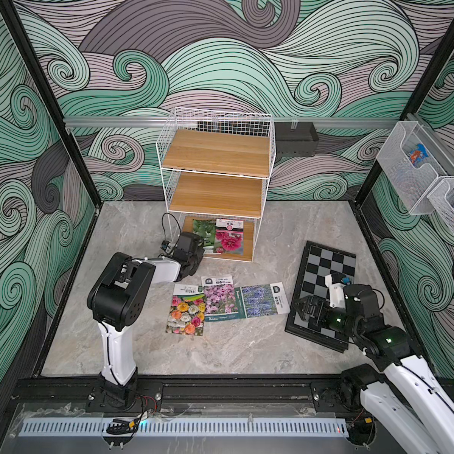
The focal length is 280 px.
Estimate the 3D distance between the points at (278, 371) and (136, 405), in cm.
40.0
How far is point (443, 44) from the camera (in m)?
0.79
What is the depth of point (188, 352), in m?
0.83
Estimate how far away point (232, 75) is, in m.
0.87
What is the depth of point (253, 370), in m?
0.80
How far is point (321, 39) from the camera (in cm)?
80.3
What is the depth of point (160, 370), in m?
0.80
